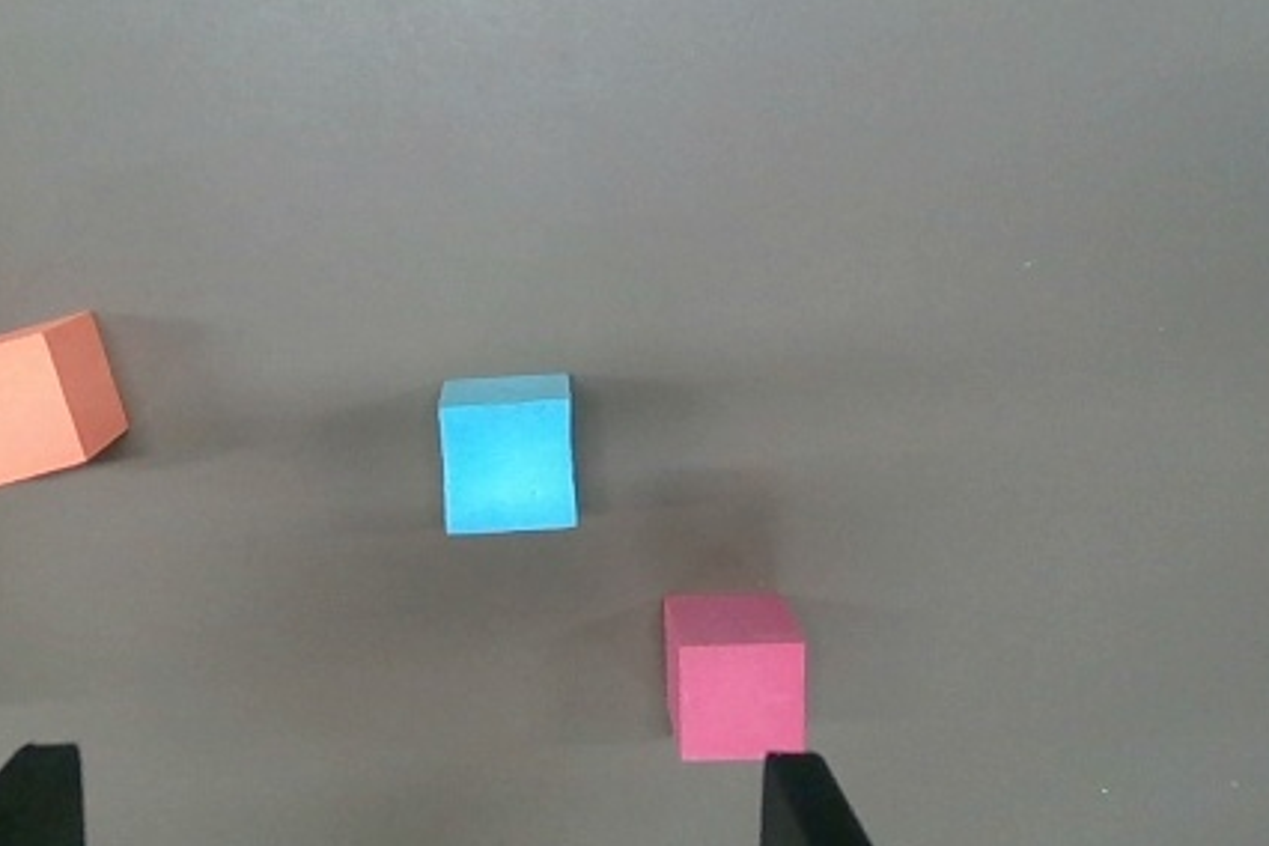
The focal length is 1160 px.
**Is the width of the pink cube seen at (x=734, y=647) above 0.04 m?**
Yep

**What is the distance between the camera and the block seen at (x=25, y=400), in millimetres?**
514 mm from the camera.

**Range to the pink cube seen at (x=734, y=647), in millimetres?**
It's about 525 mm away.

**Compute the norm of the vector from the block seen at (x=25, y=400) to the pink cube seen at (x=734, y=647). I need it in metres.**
Roughly 0.338 m.

